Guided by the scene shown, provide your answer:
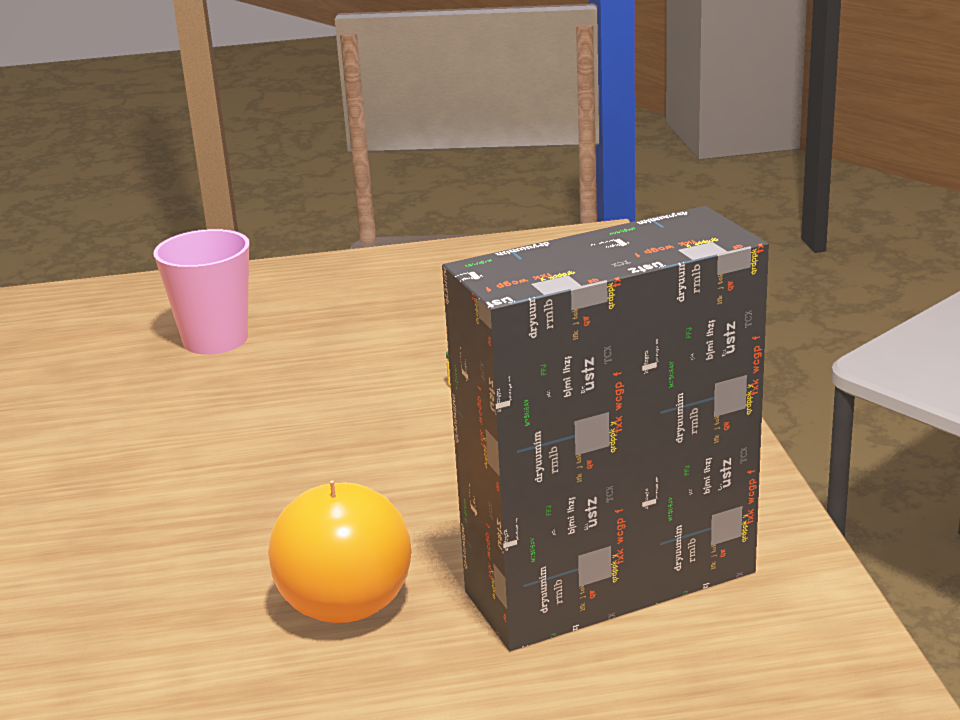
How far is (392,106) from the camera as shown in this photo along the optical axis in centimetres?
242.0

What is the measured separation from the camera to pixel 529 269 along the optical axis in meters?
0.769

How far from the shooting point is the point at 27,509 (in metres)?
0.990

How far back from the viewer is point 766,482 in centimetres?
97.1

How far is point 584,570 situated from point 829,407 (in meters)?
2.127

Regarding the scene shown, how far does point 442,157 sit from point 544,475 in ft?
11.637

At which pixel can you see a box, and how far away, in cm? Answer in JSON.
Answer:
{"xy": [607, 419], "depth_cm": 78.8}

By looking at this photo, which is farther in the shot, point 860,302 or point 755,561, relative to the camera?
point 860,302

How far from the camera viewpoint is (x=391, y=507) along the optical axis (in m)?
0.851

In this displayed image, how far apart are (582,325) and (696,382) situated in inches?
3.38

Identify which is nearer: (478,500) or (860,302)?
(478,500)

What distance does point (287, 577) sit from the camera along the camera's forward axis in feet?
2.717

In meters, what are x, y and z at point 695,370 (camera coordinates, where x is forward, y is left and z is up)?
(0.799, -0.117, -0.006)

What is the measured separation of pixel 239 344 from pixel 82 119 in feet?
12.581

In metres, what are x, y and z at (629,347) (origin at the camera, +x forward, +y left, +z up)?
(0.774, -0.079, 0.007)

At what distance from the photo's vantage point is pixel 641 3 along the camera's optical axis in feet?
14.540

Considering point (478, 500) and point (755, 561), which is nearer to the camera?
point (478, 500)

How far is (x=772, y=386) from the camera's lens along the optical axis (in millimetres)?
2946
